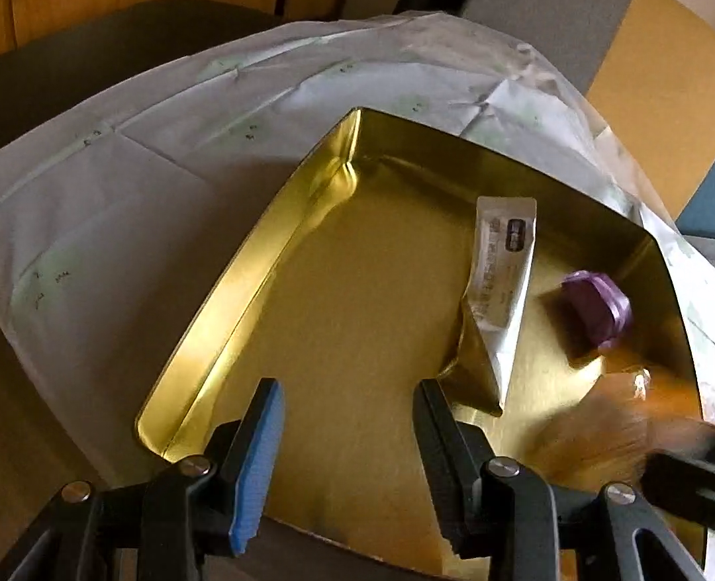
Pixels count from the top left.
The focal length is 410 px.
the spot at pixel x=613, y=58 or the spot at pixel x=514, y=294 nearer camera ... the spot at pixel x=514, y=294
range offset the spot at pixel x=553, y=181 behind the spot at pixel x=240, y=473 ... 20.7 centimeters
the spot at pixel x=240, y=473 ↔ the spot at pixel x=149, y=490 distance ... 2.0 centimeters
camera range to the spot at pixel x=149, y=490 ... 6.6 centimeters
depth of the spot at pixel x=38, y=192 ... 23.0 centimeters
